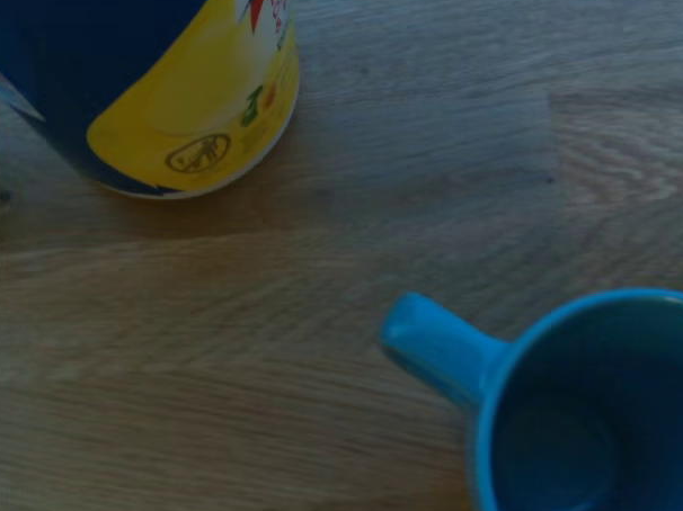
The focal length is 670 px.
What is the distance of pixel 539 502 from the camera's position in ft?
0.779

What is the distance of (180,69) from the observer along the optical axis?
19.2 cm

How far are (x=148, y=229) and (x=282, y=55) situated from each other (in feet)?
0.292

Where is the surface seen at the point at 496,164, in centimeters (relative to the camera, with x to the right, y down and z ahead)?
(6.4, -3.7, 27.8)

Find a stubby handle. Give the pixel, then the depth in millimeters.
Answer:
[437,344], 167 millimeters

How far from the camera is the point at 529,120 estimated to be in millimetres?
283

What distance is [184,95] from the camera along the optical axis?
0.667 feet

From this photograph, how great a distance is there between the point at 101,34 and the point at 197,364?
0.132 meters

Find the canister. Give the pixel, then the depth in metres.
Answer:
(143,86), 0.191 metres

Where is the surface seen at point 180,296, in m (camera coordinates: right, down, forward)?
(-0.063, 0.016, 0.264)

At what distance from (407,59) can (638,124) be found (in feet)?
0.327

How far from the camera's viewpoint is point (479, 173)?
0.277 metres

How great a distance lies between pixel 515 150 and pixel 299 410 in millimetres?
137

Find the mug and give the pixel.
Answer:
[583, 411]

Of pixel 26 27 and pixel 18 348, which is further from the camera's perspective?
pixel 18 348

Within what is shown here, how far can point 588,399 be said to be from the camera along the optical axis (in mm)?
233

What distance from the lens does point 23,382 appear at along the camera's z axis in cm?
25.6

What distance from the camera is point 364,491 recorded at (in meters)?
0.246

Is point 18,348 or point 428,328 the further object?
point 18,348
